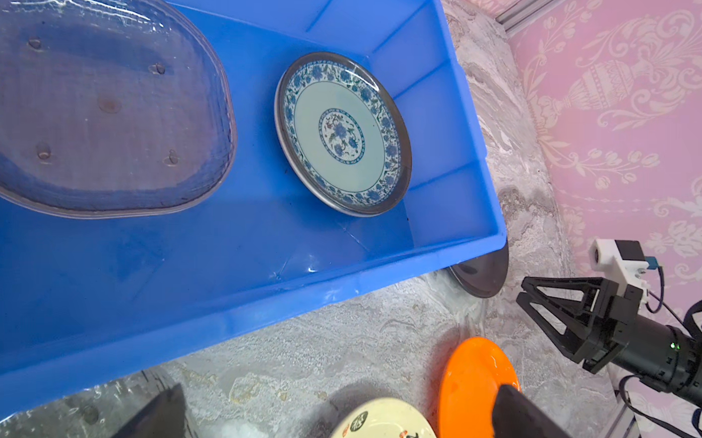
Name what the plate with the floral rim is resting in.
A blue plastic bin
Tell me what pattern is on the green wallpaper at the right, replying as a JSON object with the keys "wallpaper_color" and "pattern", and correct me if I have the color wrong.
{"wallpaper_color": "pink, not green", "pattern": "white floral scrolls"}
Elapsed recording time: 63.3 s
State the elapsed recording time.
63.3 s
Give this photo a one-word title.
Dishes
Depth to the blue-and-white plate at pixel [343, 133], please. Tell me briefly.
Around 32.2 cm.
